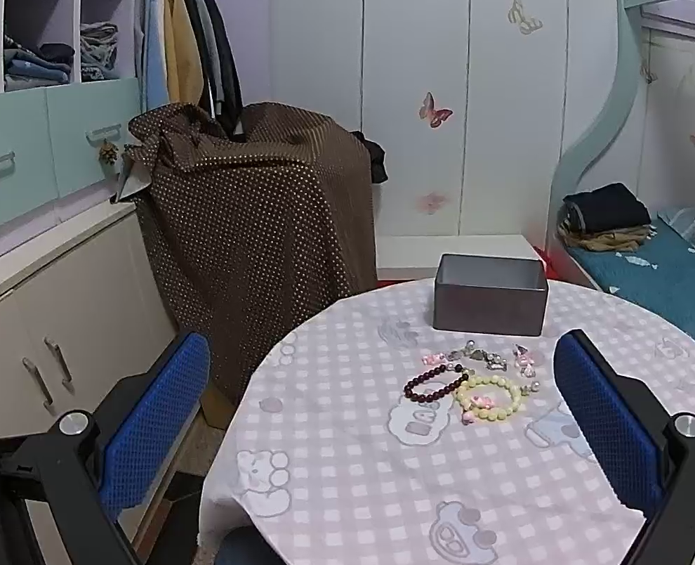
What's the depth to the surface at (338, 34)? 1.38 m.
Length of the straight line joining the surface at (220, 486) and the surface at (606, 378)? 0.35 m.
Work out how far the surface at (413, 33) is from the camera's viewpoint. 1.36 m.
